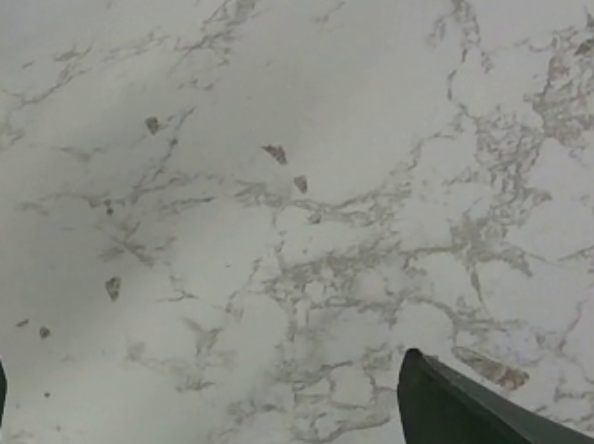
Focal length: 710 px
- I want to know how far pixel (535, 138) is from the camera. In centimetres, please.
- 30.4 cm
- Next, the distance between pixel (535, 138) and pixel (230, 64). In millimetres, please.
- 142 mm
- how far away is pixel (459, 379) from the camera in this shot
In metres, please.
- 0.132 m
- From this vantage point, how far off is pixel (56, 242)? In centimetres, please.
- 30.2 cm
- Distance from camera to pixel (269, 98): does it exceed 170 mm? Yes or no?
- Yes
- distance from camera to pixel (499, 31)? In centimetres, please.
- 33.8 cm
